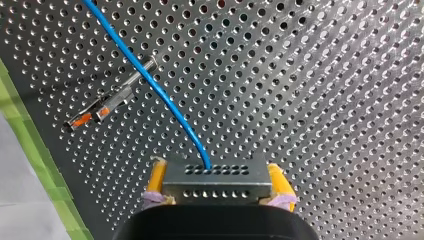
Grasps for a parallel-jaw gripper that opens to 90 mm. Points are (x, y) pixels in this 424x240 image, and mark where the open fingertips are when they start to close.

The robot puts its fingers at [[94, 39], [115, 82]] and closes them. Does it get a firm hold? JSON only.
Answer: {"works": false, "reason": "misses"}

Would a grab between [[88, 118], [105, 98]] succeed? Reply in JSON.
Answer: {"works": false, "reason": "finger_hits_object"}

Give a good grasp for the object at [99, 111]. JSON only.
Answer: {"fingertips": [[92, 85], [108, 123]]}

